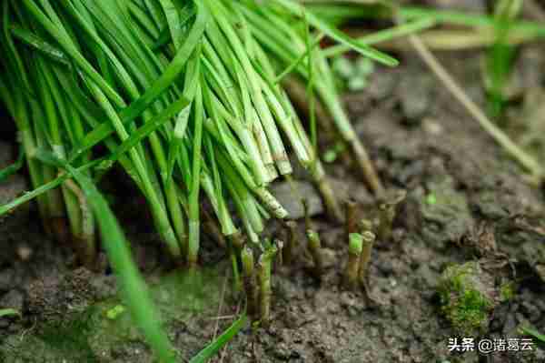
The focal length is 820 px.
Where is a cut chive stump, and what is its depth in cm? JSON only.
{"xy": [250, 282], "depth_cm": 28.8}
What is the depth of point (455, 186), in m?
0.339
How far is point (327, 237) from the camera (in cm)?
32.3
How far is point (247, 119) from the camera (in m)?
0.286
